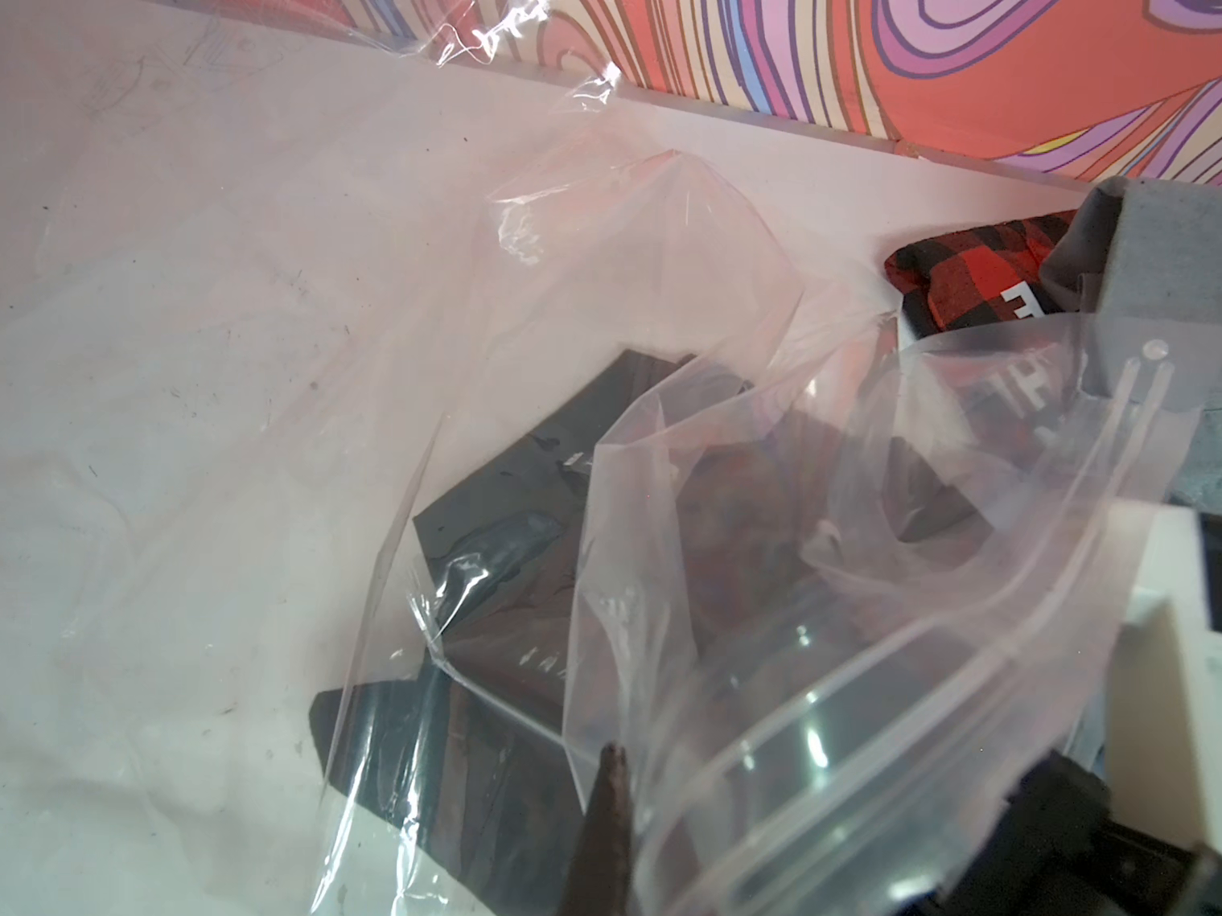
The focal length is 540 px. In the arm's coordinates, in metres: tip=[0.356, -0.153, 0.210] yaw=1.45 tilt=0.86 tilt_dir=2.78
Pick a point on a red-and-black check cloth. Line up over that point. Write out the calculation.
Red-and-black check cloth: at (964, 274)
Where the gripper would land: (522, 720)
Gap right in the picture ≈ 0.299 m
Gap up in the picture ≈ 0.282 m
Picture right, in the arm's axes = (cos(yaw), sin(yaw)) = (cos(1.45), sin(1.45)) = (0.121, 0.993)
Picture up, in the arm's axes = (-sin(yaw), cos(yaw)) = (-0.993, 0.121)
Move = gap right × picture right + gap up × picture up = 0.299 × (0.121, 0.993) + 0.282 × (-0.993, 0.121) = (-0.244, 0.331) m
Goal = tip + move = (0.356, -0.153) + (-0.244, 0.331) = (0.112, 0.178) m
Length of the move = √((-0.244)² + 0.331²) = 0.411 m
Lined up before moving (within 0.02 m)? 0.411 ≥ 0.02, so no
